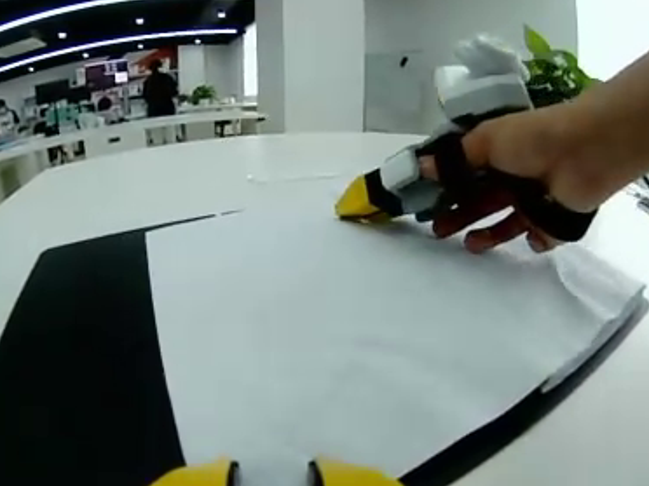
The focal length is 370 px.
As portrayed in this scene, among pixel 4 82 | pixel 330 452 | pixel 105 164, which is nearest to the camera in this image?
pixel 330 452

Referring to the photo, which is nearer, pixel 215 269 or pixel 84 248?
pixel 215 269

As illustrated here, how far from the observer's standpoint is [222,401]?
138 mm

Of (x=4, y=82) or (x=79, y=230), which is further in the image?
(x=4, y=82)

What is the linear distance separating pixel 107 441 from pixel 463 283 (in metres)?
0.221

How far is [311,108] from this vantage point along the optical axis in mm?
2813

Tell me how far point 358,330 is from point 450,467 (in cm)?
8.6

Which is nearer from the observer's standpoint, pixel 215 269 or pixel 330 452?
pixel 330 452

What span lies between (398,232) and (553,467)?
22.1cm

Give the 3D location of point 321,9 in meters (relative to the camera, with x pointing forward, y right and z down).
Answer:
(2.527, 0.046, -1.889)

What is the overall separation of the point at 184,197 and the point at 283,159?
26.8cm

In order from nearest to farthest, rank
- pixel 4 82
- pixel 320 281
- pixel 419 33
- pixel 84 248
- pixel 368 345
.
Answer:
pixel 368 345
pixel 320 281
pixel 84 248
pixel 419 33
pixel 4 82

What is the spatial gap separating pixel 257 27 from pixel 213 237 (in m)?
3.230

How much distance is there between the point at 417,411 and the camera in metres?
0.135

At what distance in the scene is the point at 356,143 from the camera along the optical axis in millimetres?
907

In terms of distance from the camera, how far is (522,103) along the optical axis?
0.206m

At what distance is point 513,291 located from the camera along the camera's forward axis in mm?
222

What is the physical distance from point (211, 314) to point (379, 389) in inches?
4.06

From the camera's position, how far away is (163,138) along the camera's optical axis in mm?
4266

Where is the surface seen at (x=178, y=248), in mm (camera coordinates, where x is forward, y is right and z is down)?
(280, -117, 2)

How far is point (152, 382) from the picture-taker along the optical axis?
0.480ft

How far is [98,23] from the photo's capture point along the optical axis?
4.592 meters

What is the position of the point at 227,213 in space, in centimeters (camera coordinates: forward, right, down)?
(36.9, -9.9, -3.2)
